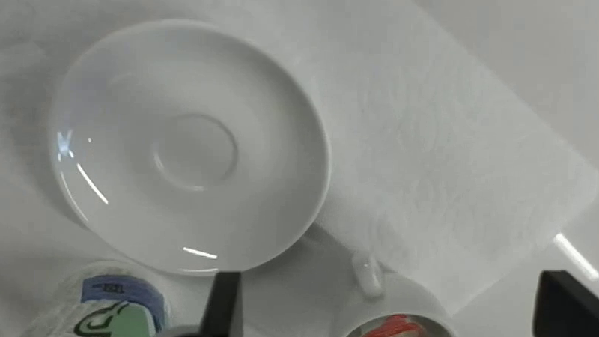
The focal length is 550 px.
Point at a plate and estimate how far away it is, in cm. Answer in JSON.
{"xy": [186, 132], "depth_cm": 24.7}
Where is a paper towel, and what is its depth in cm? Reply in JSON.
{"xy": [463, 183], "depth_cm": 26.2}
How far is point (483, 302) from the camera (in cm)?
29.9
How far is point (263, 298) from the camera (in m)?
0.299
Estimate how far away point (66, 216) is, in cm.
27.4
